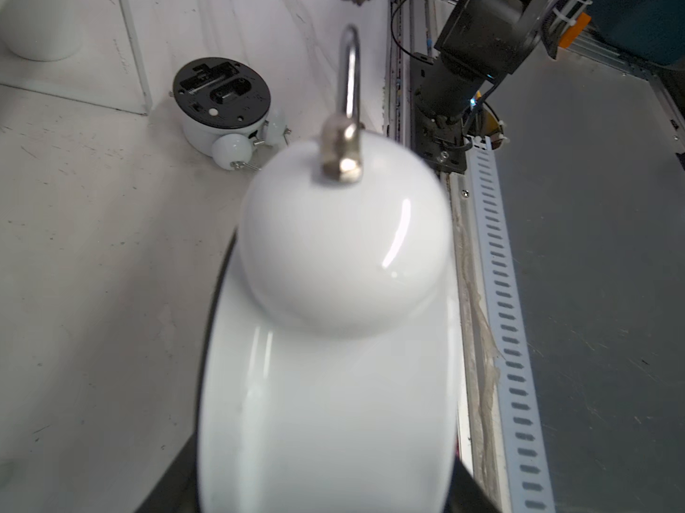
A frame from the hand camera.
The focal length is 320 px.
Please verify whether the lens is less than 10 inches from the spot at pixel <579, 245>. (Y/N) N
Compared to the spot at pixel <99, 256>, how much farther from the lens is the spot at pixel <161, 42>? 4.2 inches
Of the two, the spot at pixel <37, 294> and the spot at pixel <574, 63>, which one is farther back? The spot at pixel <574, 63>
Estimate the camera's range to the spot at pixel <113, 317>. 8.9 inches
I'd like the distance from the camera to the spot at pixel <2, 259>. 8.6 inches
